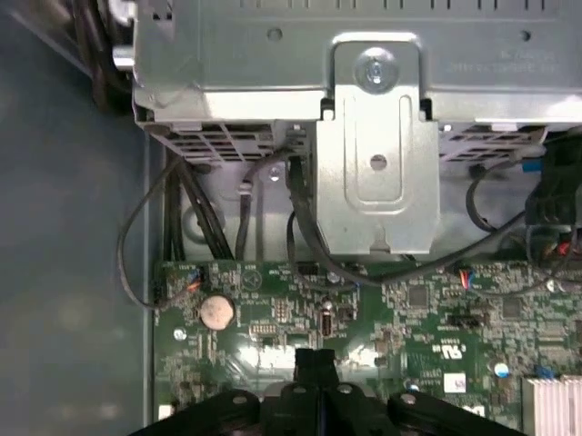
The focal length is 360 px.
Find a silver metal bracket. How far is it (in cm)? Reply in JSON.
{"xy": [376, 149], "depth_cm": 14.1}
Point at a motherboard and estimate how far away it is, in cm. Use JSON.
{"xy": [423, 333], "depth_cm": 22.0}
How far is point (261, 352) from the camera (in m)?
0.220
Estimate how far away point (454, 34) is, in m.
0.142
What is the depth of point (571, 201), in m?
0.151
